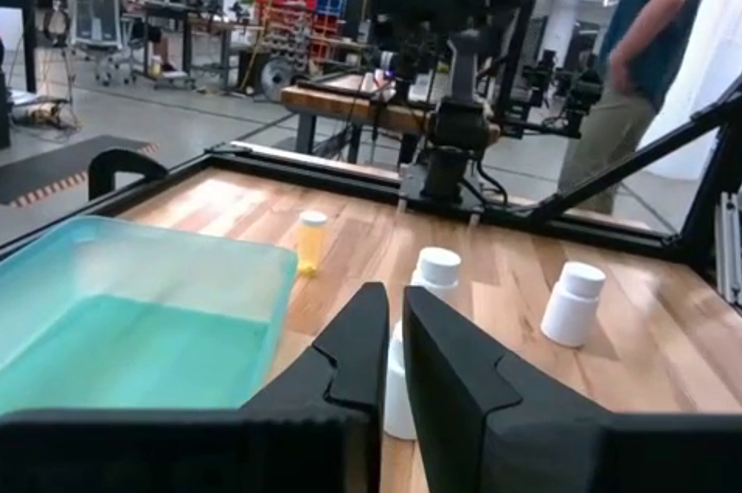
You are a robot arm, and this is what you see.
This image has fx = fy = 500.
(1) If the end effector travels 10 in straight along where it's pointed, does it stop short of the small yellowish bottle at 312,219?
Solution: Yes
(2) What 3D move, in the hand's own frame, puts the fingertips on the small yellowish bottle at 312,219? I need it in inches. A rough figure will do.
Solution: You'd move 2 in left, 5 in down and 16 in forward.
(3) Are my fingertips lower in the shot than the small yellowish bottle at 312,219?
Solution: Yes.
